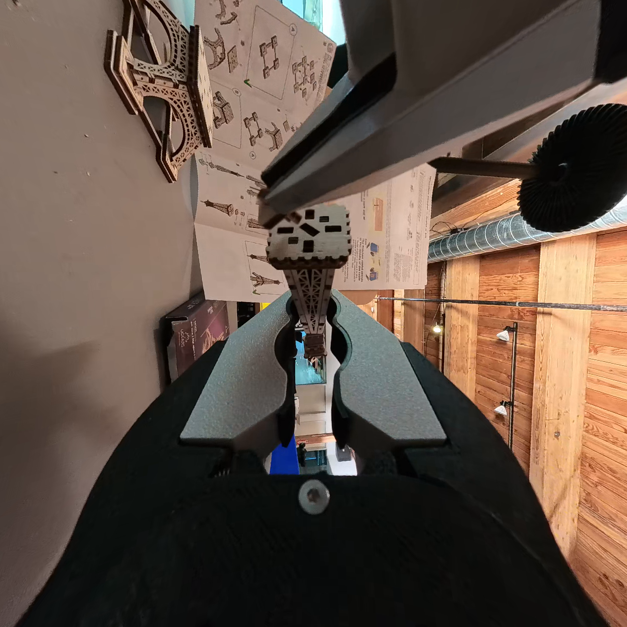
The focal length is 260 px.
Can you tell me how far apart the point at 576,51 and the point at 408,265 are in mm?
582

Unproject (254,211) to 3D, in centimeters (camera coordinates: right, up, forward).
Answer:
(-7.0, 12.3, 31.6)

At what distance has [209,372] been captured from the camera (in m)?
0.081

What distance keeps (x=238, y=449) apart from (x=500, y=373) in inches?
152.34

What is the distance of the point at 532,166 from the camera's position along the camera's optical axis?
3.038ft

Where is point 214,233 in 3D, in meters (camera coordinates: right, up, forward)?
(-0.109, 0.088, 0.289)

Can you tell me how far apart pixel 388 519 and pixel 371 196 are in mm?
509

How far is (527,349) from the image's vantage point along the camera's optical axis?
9.186 ft

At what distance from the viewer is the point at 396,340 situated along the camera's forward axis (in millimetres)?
95

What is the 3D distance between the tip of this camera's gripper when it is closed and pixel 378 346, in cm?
7.0

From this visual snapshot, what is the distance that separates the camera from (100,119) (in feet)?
0.411

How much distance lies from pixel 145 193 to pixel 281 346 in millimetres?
150

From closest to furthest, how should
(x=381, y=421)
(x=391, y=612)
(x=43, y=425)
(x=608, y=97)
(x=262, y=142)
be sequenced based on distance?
(x=391, y=612) → (x=381, y=421) → (x=43, y=425) → (x=262, y=142) → (x=608, y=97)

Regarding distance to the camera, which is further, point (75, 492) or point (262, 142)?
point (262, 142)

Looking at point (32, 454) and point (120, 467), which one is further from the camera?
point (32, 454)

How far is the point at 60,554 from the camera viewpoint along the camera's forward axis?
0.096m

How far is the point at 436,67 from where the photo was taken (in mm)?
45

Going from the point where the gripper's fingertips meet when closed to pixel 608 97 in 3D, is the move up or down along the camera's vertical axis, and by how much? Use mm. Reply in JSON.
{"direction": "up", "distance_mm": 1036}

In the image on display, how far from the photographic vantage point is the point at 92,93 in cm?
12.0

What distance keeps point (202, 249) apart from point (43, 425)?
212mm

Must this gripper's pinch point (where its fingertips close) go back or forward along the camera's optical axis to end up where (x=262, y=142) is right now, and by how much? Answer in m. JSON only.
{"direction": "forward", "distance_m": 0.171}

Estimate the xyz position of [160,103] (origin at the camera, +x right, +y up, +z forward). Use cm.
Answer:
(-11.5, 15.8, 19.7)

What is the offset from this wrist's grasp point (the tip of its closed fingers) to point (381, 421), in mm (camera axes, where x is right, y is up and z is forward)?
(18, -42, -85)

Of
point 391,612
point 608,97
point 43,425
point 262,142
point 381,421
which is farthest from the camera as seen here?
point 608,97

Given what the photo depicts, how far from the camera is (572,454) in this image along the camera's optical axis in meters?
2.306

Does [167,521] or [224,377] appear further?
[224,377]

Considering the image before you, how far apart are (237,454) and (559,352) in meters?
3.025
